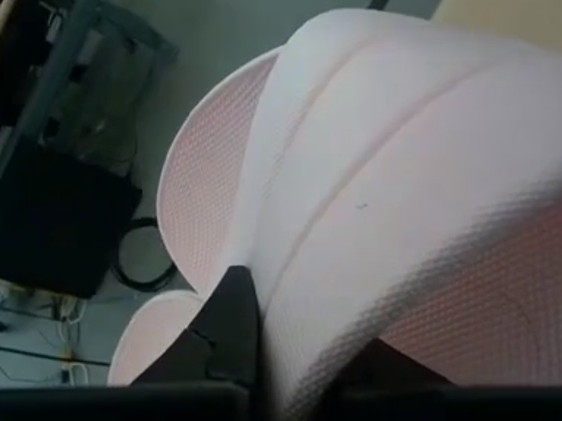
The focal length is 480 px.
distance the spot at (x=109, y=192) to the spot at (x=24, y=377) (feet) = 3.5
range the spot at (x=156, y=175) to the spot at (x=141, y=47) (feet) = 2.9
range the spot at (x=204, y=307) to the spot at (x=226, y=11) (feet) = 7.7
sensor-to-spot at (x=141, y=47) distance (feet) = 8.3
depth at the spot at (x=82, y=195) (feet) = 6.4
